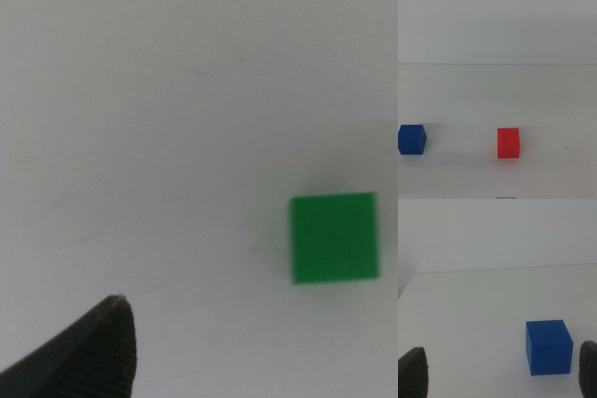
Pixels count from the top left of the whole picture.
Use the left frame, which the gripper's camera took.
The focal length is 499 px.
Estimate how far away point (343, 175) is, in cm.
34.5
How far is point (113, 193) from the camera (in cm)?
34.3
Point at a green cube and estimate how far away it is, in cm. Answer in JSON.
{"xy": [334, 239], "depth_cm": 31.5}
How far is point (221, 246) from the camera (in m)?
0.341
